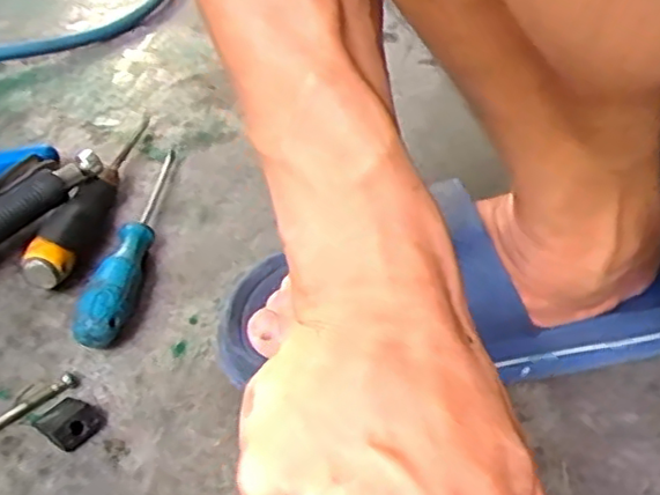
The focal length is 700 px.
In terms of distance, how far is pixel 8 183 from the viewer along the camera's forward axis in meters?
0.47

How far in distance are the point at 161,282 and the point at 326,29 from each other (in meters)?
0.24

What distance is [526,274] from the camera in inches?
13.70

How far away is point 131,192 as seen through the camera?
1.660ft

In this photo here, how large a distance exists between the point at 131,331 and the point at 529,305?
226 mm

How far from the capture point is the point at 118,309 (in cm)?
39.7

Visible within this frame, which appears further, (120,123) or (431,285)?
(120,123)

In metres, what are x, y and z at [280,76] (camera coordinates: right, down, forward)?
(-0.018, -0.062, 0.253)

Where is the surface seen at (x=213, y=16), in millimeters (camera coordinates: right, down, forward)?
(-45, -89, 270)

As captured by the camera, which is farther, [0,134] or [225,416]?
[0,134]

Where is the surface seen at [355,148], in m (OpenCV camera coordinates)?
(0.009, -0.034, 0.241)

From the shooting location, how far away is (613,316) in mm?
393

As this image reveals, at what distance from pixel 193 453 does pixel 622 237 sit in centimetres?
23.7

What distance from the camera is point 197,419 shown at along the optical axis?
36.5cm

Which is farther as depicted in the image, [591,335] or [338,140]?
[591,335]

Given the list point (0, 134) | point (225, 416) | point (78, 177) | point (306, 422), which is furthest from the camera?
point (0, 134)

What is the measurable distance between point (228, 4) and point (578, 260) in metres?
0.20

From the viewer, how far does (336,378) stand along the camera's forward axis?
225 millimetres

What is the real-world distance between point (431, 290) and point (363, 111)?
66mm

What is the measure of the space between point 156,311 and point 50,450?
10.3cm

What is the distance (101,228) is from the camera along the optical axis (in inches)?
18.01

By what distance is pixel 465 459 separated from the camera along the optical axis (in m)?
0.21

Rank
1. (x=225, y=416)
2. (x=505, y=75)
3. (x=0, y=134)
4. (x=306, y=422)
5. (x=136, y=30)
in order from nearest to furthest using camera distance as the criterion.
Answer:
(x=306, y=422) → (x=505, y=75) → (x=225, y=416) → (x=0, y=134) → (x=136, y=30)
